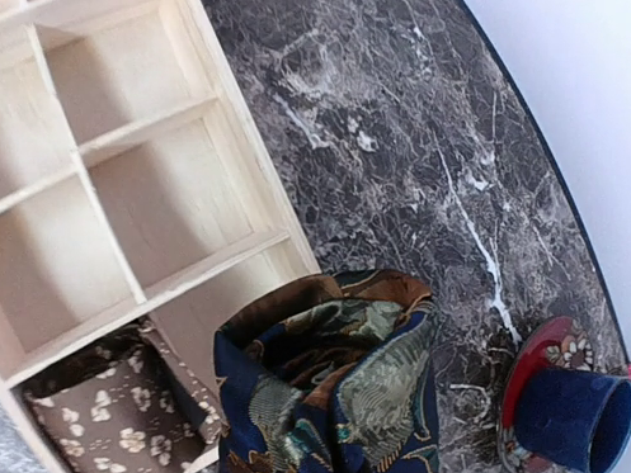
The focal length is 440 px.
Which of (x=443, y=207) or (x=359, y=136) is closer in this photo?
(x=359, y=136)

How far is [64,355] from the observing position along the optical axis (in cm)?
15.7

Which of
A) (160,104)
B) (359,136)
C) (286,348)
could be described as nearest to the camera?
(286,348)

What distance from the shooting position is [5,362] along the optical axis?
0.157 m

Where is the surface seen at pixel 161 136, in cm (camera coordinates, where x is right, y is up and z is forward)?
(-8.5, 5.6, 22.6)

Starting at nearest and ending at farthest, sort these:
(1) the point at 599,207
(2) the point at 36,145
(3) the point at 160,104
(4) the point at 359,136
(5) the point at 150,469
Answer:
(5) the point at 150,469 < (2) the point at 36,145 < (3) the point at 160,104 < (4) the point at 359,136 < (1) the point at 599,207

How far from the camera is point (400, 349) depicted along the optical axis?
0.303 ft

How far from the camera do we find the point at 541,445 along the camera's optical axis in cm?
30.0

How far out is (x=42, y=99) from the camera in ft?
0.646

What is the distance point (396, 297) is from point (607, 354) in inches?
17.77

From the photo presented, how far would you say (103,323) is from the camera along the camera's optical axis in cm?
17.1

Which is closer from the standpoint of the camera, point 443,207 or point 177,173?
point 177,173

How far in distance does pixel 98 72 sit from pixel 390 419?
0.226 meters

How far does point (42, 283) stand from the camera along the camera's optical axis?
19.6 cm

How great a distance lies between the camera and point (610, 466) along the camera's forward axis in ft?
0.906

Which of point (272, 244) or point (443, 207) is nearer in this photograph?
point (272, 244)

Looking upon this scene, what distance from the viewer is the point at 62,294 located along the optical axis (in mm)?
200

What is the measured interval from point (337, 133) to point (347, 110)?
19mm

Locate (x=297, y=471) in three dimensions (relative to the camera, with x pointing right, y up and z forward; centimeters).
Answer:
(-0.3, -4.3, 7.1)

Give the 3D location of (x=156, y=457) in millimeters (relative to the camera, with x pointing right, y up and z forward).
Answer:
(-68, -93, 159)

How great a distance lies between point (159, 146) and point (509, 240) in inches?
11.03

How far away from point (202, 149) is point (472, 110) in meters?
0.220

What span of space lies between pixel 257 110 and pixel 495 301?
0.238 meters
